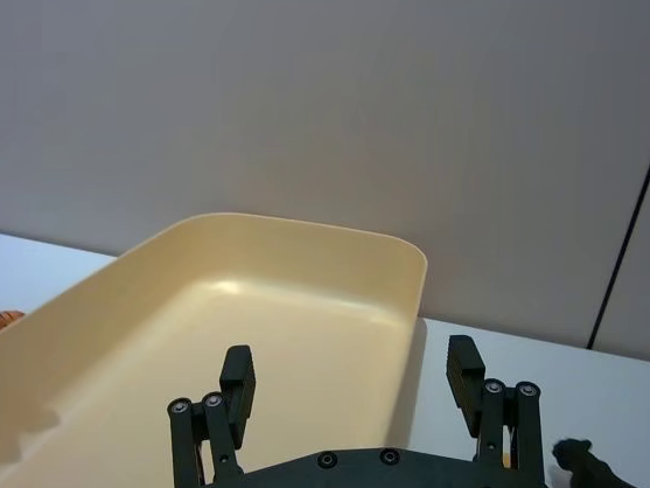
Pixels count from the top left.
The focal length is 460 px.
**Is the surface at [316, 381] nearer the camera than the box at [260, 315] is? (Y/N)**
Y.

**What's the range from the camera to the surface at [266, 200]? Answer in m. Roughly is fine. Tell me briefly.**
Seen from the camera, the surface at [266, 200] lies at a depth of 0.47 m.

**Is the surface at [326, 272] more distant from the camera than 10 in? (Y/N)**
Y.

